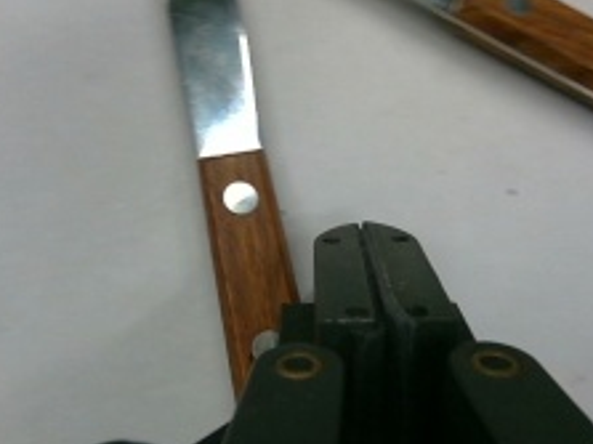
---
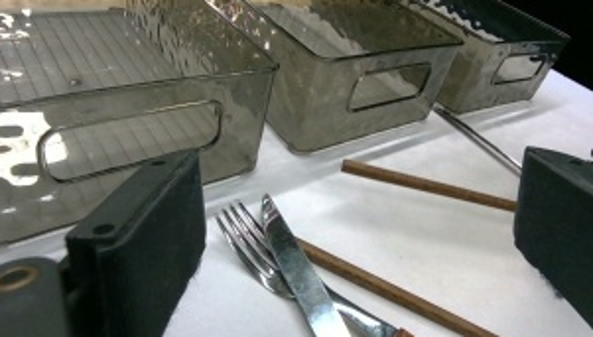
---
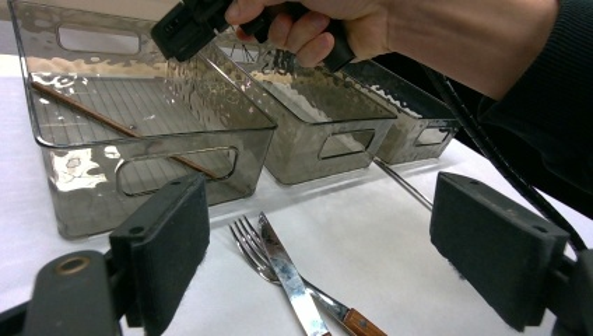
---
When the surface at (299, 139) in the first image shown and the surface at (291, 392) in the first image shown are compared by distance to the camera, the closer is the surface at (291, 392) in the first image shown.
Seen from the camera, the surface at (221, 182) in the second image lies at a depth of 27 centimeters.
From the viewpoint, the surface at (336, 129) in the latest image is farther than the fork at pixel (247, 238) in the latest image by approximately 6 centimeters.
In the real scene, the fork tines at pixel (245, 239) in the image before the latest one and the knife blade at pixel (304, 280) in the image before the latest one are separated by 4 centimeters, point to point.
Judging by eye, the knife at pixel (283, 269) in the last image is 22 centimeters from the camera.
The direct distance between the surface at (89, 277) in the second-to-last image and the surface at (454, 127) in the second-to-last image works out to 36 centimeters.
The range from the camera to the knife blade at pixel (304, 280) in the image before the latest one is 21 centimeters.
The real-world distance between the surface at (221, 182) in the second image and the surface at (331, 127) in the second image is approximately 9 centimeters.
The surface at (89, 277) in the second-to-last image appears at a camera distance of 7 centimeters.
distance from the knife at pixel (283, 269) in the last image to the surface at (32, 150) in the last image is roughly 23 centimeters
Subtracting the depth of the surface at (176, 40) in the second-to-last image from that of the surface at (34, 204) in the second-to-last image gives -13 centimeters.
